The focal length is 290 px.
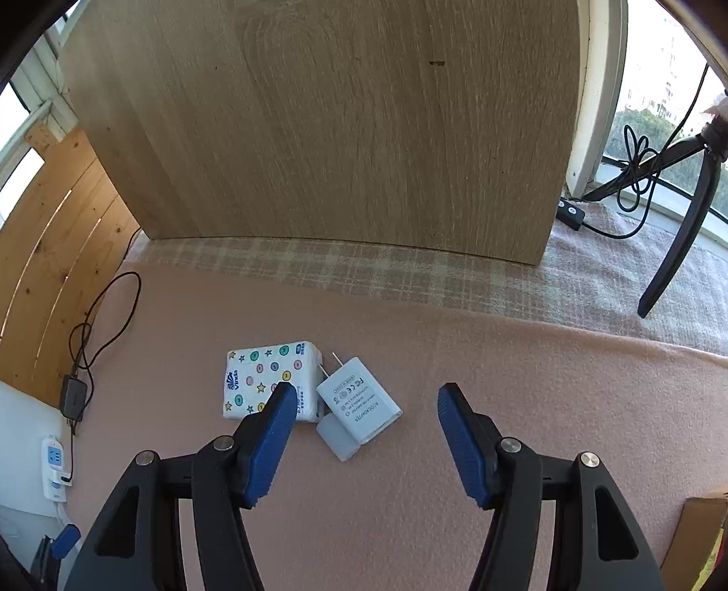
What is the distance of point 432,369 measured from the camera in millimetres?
189

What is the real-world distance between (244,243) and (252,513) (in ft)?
0.894

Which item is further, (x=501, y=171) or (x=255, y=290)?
(x=255, y=290)

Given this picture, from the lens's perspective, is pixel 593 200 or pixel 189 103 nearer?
pixel 189 103

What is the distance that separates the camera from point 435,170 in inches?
7.02

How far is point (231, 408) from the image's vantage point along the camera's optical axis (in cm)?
17.9

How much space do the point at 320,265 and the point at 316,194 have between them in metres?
0.065

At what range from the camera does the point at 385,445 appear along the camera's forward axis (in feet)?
0.562

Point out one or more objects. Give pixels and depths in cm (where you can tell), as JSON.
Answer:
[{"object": "white charger", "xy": [360, 405], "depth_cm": 16.7}, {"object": "tissue pack", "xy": [270, 380]}, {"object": "smaller white block", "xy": [337, 437], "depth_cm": 16.9}, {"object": "cardboard box", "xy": [703, 535]}, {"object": "wooden board", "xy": [337, 122], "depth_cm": 17.1}]

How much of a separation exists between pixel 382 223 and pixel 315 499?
8.65 inches

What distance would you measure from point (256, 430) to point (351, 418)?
94 mm

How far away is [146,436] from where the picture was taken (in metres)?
0.214

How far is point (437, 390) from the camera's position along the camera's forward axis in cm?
18.1

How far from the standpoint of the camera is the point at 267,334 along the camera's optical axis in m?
0.236

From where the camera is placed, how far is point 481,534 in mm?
124

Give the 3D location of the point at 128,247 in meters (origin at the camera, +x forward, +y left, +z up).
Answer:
(0.400, 0.444, 0.100)

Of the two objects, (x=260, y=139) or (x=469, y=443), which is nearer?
(x=469, y=443)

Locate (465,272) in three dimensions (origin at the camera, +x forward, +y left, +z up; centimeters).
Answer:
(22.0, -8.2, 2.0)
